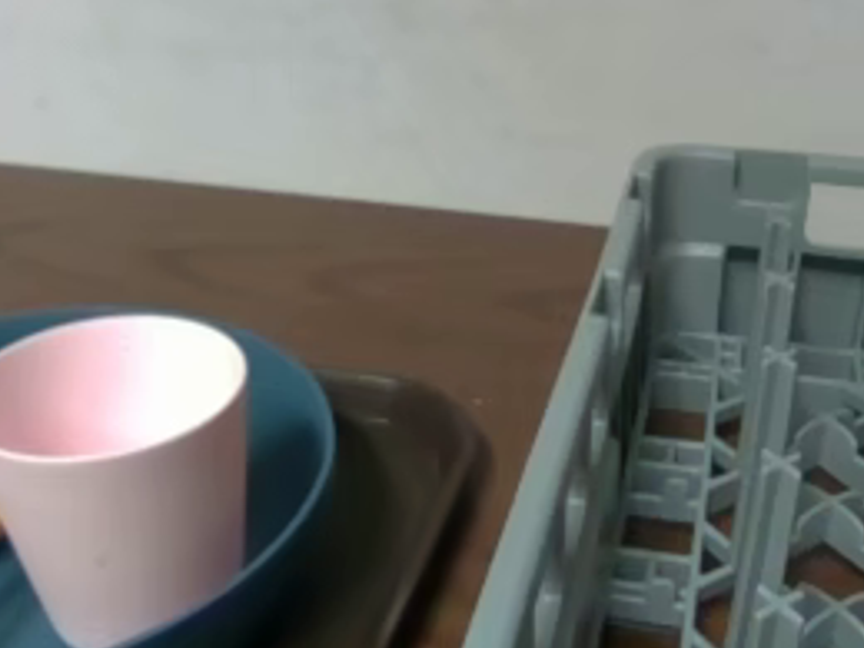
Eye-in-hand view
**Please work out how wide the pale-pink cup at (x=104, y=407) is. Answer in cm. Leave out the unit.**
6.9

